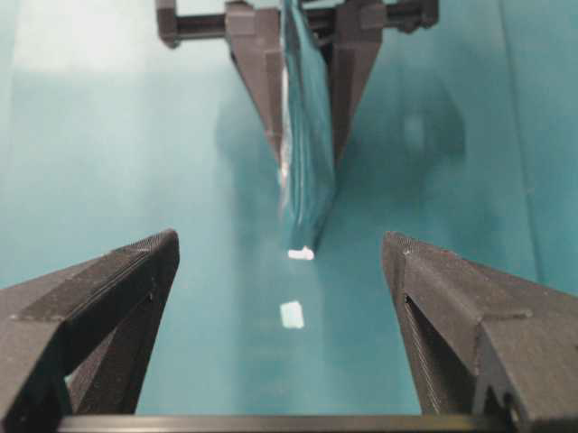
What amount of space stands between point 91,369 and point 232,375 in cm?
24.1

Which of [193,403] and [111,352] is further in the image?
[193,403]

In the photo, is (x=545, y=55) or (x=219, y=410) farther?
(x=545, y=55)

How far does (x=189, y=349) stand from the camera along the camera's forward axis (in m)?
0.36

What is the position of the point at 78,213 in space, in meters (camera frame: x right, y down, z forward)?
(-0.133, -0.008, 0.377)

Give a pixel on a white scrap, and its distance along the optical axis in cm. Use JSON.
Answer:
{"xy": [291, 314], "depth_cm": 36.5}

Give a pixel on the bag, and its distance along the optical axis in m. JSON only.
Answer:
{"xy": [307, 153], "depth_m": 0.240}

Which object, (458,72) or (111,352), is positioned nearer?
(111,352)

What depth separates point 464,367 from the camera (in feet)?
0.40

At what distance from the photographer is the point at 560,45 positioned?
412mm

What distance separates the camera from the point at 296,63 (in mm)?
256

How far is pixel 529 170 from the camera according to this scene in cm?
39.0

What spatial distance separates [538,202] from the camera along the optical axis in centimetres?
38.5

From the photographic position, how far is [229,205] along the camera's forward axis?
0.38m

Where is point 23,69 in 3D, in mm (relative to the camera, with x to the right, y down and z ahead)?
(-178, -106, 398)

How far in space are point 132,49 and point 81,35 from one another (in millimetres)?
37

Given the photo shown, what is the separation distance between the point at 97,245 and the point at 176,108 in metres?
0.10

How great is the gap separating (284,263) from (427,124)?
135mm

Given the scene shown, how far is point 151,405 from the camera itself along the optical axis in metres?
0.35
